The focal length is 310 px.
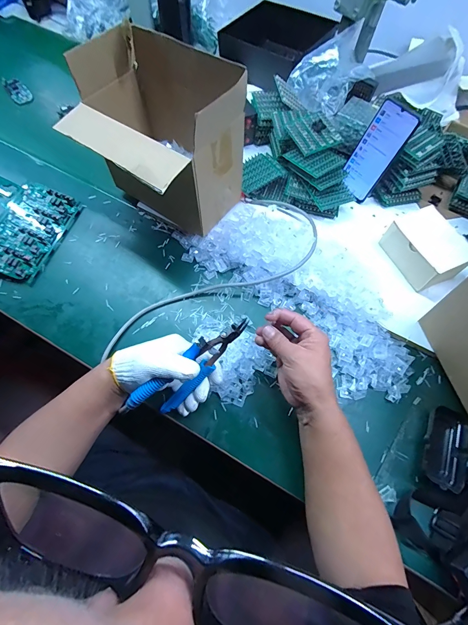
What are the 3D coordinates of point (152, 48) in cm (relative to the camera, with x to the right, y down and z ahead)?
(-12.9, -42.1, 50.2)

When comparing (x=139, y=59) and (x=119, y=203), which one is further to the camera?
(x=119, y=203)

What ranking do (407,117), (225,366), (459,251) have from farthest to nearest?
(459,251), (407,117), (225,366)

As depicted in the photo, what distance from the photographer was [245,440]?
477mm

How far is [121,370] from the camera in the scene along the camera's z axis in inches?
16.27

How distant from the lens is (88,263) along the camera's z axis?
571 millimetres

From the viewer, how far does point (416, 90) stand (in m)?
0.69

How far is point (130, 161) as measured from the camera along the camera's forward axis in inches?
17.40

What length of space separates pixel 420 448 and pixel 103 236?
0.64m

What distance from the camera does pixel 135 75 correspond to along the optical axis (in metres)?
0.53

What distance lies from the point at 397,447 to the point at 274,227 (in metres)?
0.40

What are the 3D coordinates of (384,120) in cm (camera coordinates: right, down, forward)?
(26.5, -34.0, 55.7)

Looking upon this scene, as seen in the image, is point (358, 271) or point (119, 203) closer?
point (358, 271)

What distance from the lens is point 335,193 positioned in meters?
0.59

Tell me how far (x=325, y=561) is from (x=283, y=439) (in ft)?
0.49

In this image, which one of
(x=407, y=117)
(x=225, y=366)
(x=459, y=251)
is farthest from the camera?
(x=459, y=251)

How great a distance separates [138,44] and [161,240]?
30.6 cm

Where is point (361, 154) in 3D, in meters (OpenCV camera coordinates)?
(0.244, -0.301, 0.602)

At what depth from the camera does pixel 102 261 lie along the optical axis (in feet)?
1.89

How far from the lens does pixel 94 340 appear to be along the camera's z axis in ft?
1.69

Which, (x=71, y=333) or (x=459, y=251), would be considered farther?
(x=459, y=251)

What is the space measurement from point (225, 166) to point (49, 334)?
1.295 ft

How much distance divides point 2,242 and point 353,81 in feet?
2.37
